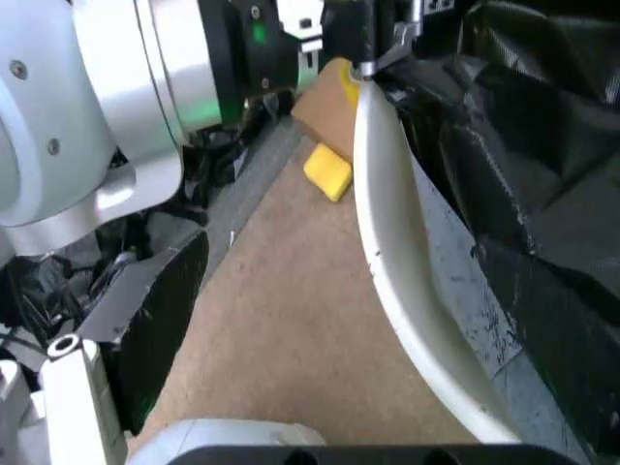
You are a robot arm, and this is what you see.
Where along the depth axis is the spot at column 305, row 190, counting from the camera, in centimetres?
72.3 cm.
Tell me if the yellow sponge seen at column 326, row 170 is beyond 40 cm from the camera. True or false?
True.
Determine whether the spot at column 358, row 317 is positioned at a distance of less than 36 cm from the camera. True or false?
False.
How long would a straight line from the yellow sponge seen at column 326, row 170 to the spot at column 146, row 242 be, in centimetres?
72.6 cm.
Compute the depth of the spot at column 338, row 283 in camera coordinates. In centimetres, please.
61.0 cm.
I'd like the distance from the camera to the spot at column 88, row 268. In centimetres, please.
99.5 cm.
